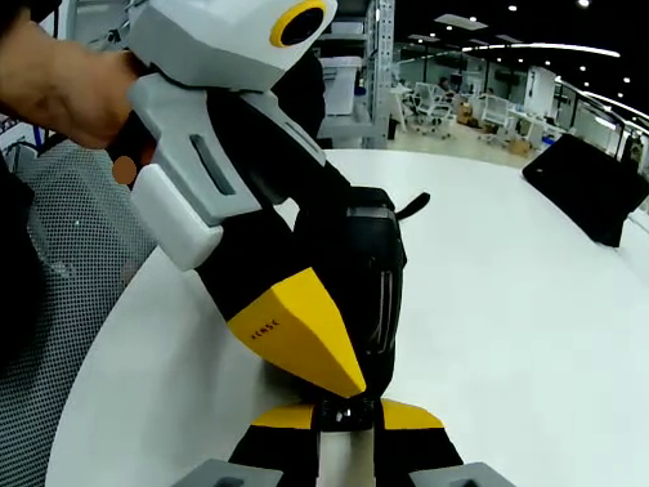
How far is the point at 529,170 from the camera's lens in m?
0.386

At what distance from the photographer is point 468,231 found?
25.1 cm

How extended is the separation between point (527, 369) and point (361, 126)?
0.899 m

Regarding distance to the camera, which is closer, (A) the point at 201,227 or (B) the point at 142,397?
(A) the point at 201,227

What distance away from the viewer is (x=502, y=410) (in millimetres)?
106

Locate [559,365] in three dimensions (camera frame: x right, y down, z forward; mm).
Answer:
(158, 80, 119)

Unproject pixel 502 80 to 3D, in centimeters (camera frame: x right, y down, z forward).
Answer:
(352.3, -349.1, 398.2)

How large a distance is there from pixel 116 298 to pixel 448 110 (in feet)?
15.974

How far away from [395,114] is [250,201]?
3860 mm

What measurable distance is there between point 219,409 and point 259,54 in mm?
168

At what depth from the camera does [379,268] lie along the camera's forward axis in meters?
0.093

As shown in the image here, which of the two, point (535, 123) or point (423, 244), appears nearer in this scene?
point (423, 244)

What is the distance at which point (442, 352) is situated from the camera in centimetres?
14.4

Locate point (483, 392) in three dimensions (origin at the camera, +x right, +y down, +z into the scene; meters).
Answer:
(0.089, 0.083, 0.118)

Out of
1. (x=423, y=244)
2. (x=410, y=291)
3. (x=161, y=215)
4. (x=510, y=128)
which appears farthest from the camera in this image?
(x=510, y=128)

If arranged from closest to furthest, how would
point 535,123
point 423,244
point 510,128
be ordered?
1. point 423,244
2. point 535,123
3. point 510,128

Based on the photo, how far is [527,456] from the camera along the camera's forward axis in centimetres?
7.9

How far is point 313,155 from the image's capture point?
0.153 meters

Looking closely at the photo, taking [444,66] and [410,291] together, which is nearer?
[410,291]

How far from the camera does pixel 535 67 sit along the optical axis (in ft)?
10.543

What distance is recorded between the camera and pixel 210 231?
0.228 feet

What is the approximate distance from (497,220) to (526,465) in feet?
0.856

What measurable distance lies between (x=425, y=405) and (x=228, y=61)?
0.588ft
